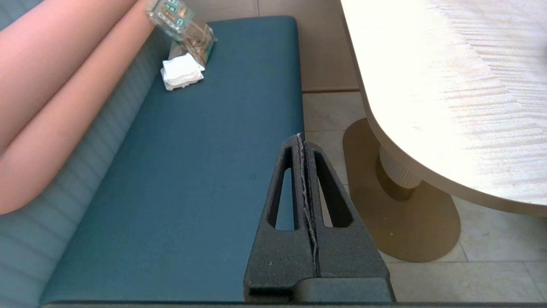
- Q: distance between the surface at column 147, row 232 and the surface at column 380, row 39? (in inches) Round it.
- 24 inches.
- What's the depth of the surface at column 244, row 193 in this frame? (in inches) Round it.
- 26 inches.
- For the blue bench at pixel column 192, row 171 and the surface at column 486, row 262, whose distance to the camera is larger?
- The surface at column 486, row 262.
